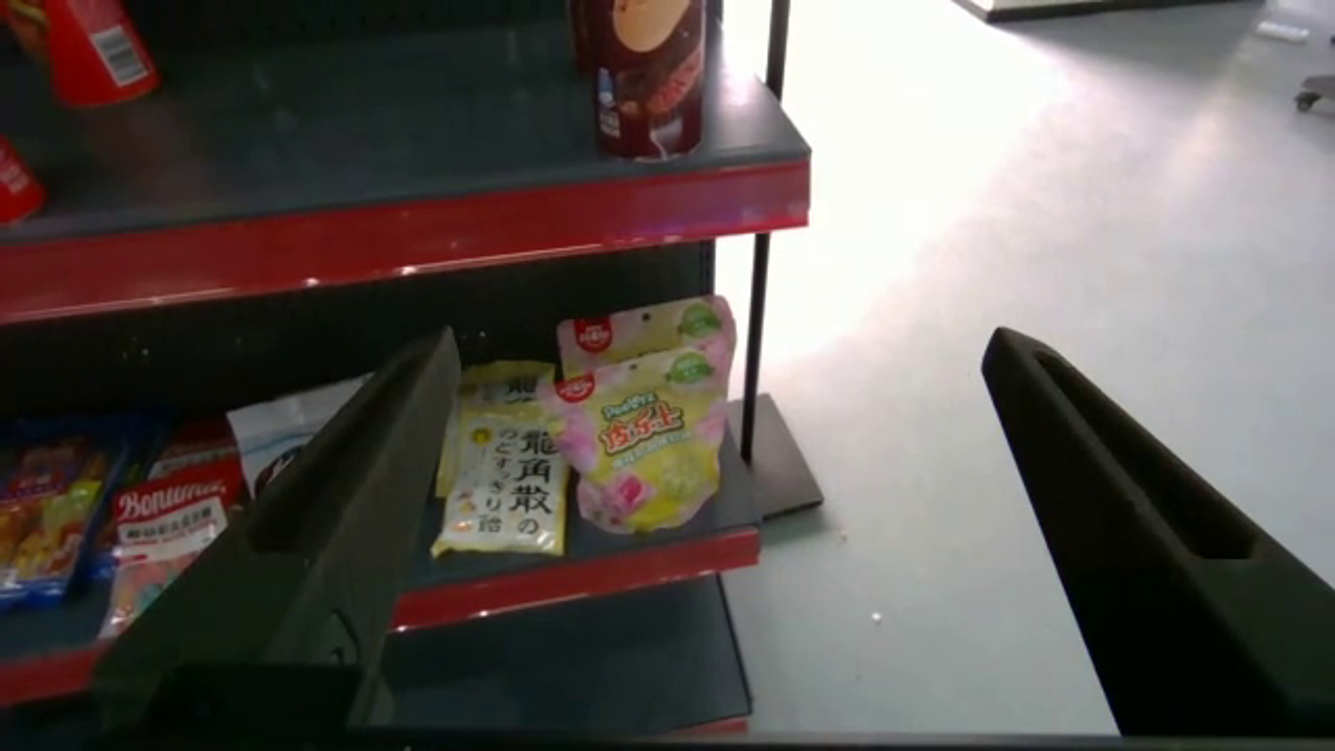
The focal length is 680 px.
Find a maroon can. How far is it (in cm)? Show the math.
Pixel: (649, 76)
Endpoints: (595, 80), (704, 80)
Apparent size = 704 − 595 = 109 px
True size ≈ 6.2 cm
Distance from the camera = focal length × true size ÷ apparent size = 680 × 6.2 ÷ 109 = 38.7 cm
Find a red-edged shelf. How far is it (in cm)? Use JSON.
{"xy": [418, 230], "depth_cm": 38.9}
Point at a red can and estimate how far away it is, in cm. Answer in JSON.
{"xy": [94, 42], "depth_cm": 46.7}
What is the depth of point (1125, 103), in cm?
275.9
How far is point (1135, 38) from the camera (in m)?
3.161
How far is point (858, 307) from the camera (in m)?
1.935
